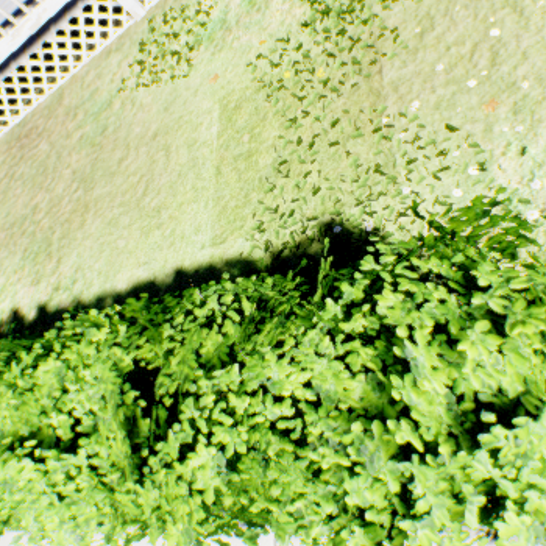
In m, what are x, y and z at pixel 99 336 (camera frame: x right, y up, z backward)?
(-0.99, -0.34, -2.95)

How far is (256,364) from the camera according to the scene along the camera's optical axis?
2.19 metres

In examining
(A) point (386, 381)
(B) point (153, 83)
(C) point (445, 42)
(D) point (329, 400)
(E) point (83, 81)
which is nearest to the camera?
(A) point (386, 381)

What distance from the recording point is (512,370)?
5.62ft

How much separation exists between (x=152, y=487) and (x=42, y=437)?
3.25 feet

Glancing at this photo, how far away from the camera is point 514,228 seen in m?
2.05

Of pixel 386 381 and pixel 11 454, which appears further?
pixel 11 454

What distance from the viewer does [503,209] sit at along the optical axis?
356 cm

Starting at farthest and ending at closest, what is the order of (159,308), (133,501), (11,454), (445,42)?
1. (445,42)
2. (11,454)
3. (159,308)
4. (133,501)

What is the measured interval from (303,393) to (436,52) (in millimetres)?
3667

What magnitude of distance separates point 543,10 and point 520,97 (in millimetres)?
880

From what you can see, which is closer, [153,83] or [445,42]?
[445,42]

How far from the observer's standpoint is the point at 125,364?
2667 millimetres

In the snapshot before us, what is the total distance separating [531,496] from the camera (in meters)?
1.60

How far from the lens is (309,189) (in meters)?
4.58

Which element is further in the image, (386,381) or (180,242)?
(180,242)

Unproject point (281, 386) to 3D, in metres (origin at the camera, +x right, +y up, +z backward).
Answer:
(0.04, -0.46, -2.15)

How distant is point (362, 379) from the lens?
6.58 feet

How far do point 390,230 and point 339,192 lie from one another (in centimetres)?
66

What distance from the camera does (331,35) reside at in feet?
17.0

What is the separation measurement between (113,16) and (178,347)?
22.8ft

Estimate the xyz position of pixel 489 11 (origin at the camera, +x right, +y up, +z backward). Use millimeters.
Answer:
(1948, 2358, -4193)

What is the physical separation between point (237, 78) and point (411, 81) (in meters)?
2.26
